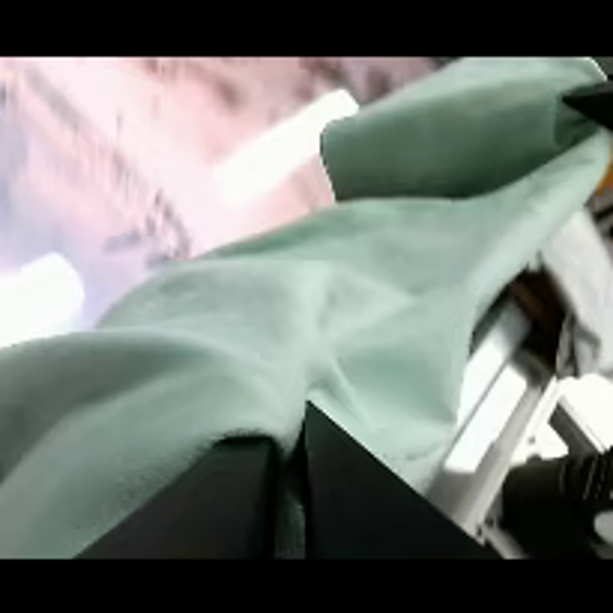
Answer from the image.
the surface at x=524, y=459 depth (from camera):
75.2 centimetres.
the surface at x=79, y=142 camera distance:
60.5 centimetres.
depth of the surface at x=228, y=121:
71.4 centimetres.
